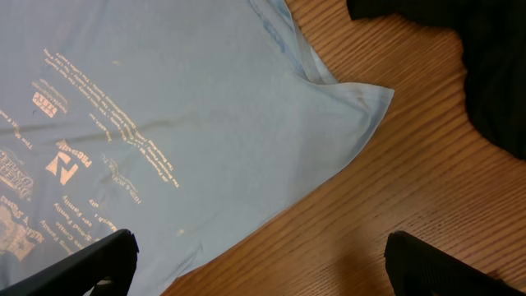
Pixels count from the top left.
<question>Calculate the tool-frame translation, excluding approach, that aligns the gripper with the black cloth at pixel column 486, row 20.
A. right by 19.2 cm / up by 7.5 cm
B. right by 19.2 cm / down by 7.5 cm
C. left by 19.2 cm / down by 7.5 cm
D. left by 19.2 cm / up by 7.5 cm</question>
<answer>A. right by 19.2 cm / up by 7.5 cm</answer>
<question>Distance of the black cloth at pixel column 486, row 20 from the lens?
A. 2.4 cm
B. 10.8 cm
C. 22.6 cm
D. 5.1 cm</question>
<answer>C. 22.6 cm</answer>
